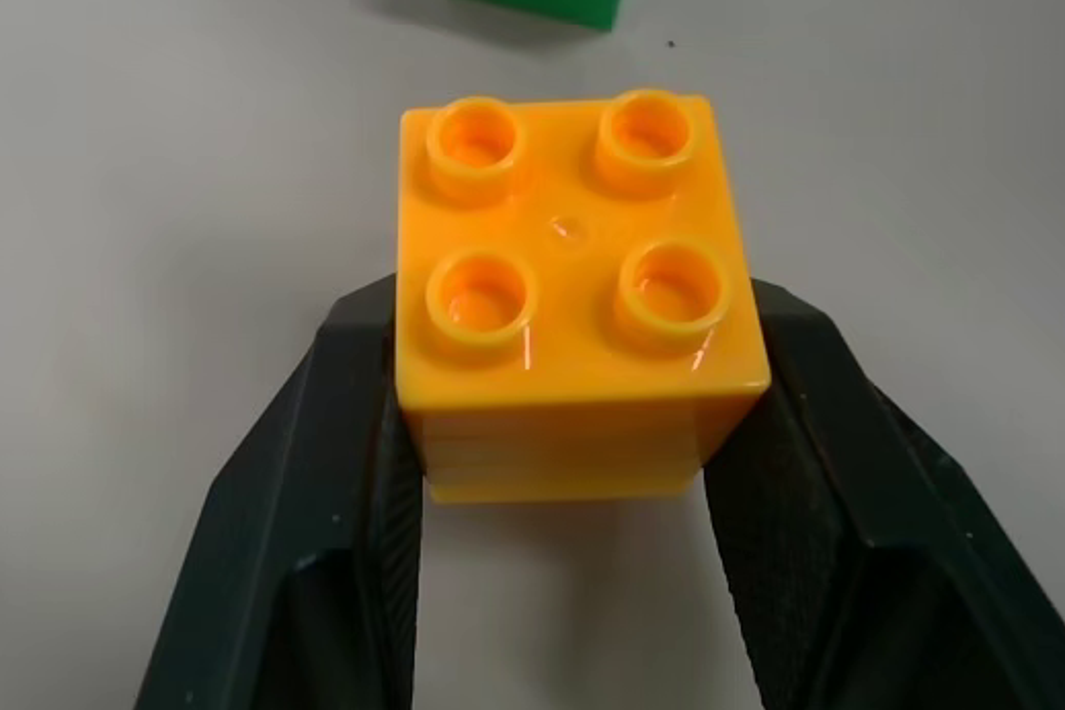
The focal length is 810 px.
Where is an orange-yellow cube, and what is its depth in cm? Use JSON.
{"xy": [583, 358], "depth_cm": 7.1}
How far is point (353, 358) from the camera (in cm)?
7.5
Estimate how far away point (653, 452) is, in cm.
8.2
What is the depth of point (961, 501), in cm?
6.2
